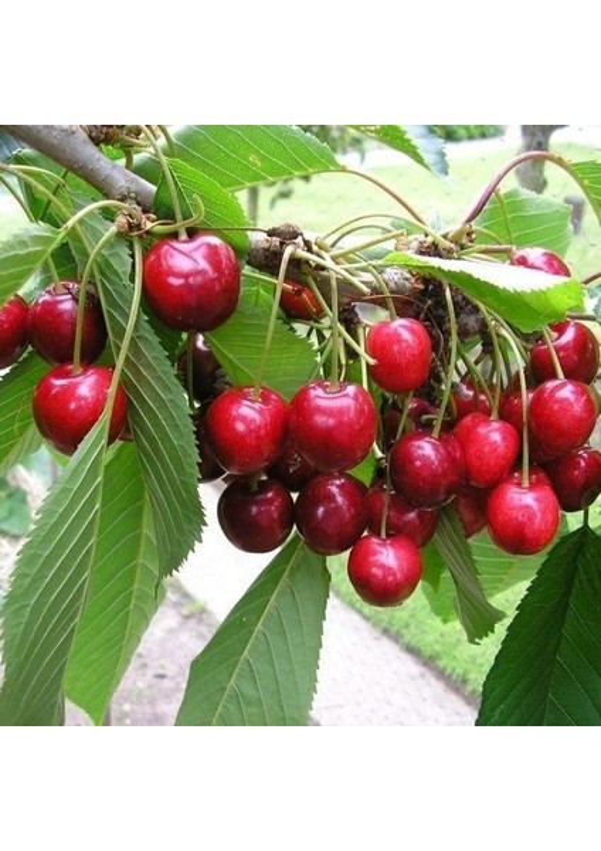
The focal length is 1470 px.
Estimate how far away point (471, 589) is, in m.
0.39
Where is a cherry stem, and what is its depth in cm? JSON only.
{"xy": [451, 362], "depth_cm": 36.6}
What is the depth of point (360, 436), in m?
0.35
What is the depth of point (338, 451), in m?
0.35
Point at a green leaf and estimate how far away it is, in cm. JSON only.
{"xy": [116, 589], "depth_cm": 41.0}
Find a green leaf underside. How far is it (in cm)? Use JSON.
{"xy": [152, 407], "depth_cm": 35.0}
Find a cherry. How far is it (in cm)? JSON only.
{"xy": [192, 281], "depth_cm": 33.9}
